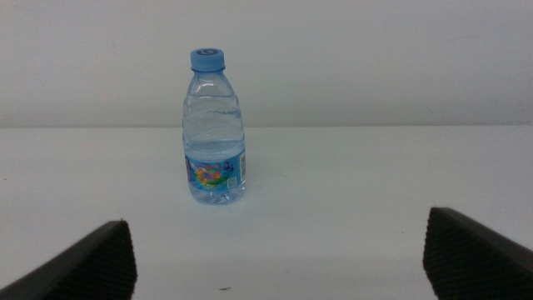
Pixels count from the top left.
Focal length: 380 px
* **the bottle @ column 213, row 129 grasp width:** 0.060 m
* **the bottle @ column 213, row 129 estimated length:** 0.160 m
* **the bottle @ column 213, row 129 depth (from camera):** 0.365 m
